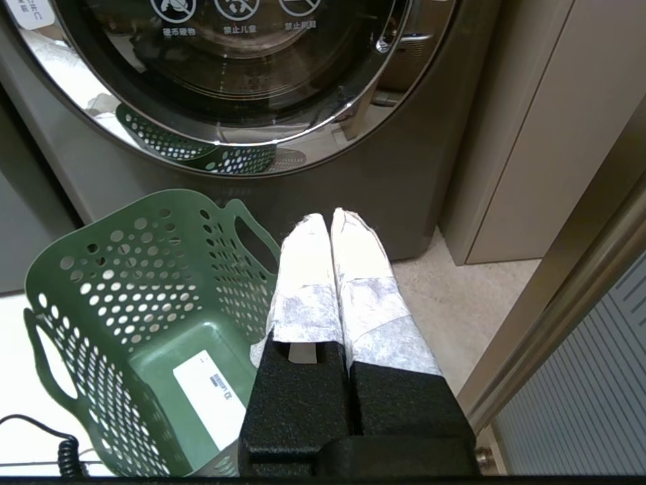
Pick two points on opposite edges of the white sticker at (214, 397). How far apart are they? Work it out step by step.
Actual size ≈ 6.7 cm
Opposite edges: (195, 410), (231, 388)
Apparent size = sqrt((231 - 195)^2 + (410 - 388)^2) = 42 px
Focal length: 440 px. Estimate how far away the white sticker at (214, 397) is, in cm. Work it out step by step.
Depth = focal length * actual size / apparent size = 440 * 6.7 / 42 = 70.2 cm
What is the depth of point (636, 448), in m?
0.334
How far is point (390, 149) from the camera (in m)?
0.658
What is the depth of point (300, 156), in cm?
63.5
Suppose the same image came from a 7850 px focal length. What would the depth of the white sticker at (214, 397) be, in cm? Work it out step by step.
Depth = focal length * actual size / apparent size = 7850 * 6.7 / 42 = 1252.3 cm
